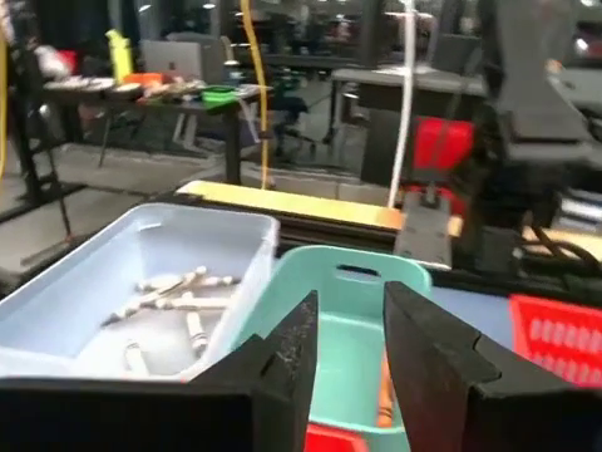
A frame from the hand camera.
Between the crayon seen at (383, 392) and pixel (573, 252), the one lying at greater depth is pixel (573, 252).
Between the teal tray seen at (341, 319) and pixel (537, 310), the one lying at greater depth is the teal tray seen at (341, 319).
Between pixel (172, 273) and pixel (341, 185), the one lying at greater depth is pixel (341, 185).
Between pixel (48, 92) and pixel (434, 339), the one lying at greater depth is pixel (48, 92).
As the crow flies, the teal tray seen at (341, 319) to the crayon seen at (383, 392) is 7.6 centimeters.
The segment joining pixel (434, 339) and pixel (48, 92) has a length of 208.6 centimeters.
Pixel (341, 185) and pixel (573, 252) are 258.1 centimeters apart.
